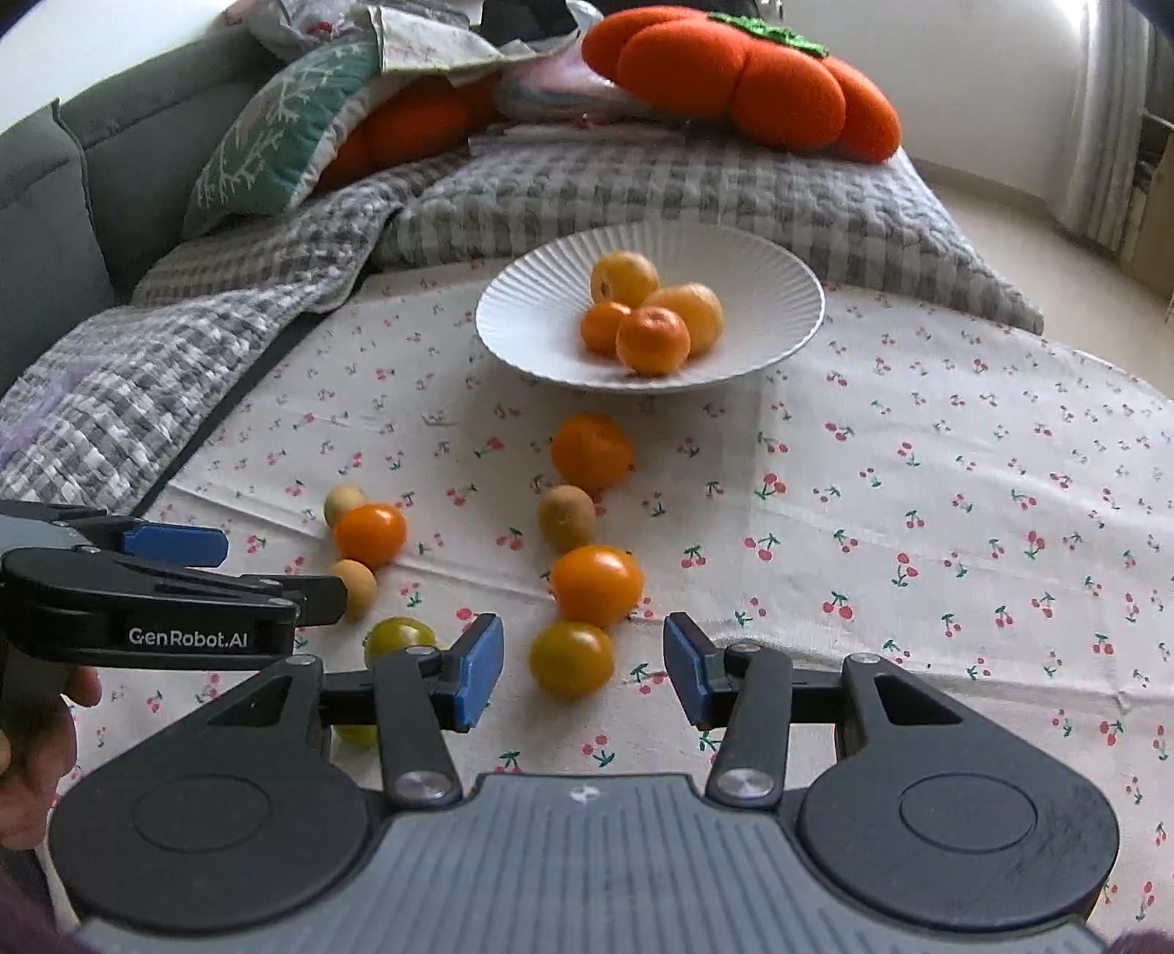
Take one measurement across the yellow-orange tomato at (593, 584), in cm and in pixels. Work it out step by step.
Real size: about 3.7 cm
Endpoints: (549, 573), (640, 596)
Apparent size = sqrt((640 - 549)^2 + (596 - 573)^2) = 94 px
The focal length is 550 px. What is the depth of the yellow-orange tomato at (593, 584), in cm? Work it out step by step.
Depth = focal length * real size / apparent size = 550 * 3.7 / 94 = 21.6 cm
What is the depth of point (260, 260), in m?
0.481
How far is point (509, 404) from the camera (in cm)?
32.2
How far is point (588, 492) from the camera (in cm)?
26.8
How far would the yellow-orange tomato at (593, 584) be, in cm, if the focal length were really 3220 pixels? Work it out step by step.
Depth = focal length * real size / apparent size = 3220 * 3.7 / 94 = 126.7 cm
